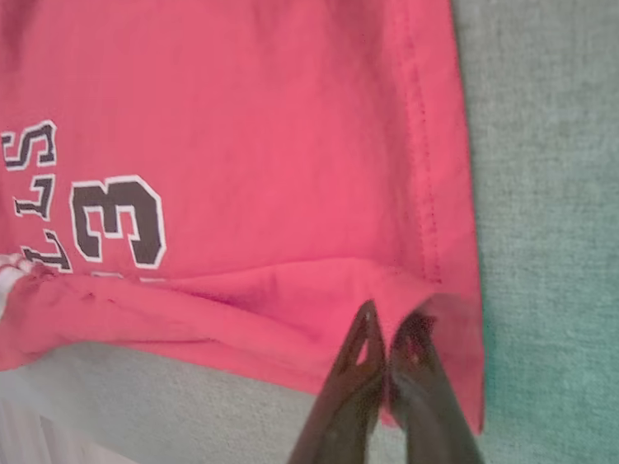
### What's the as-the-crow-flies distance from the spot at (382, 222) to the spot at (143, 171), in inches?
4.7 inches

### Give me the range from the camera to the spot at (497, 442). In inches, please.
4.9 inches

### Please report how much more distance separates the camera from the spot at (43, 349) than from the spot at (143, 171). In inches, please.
3.9 inches

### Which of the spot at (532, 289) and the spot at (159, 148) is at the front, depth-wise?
the spot at (532, 289)

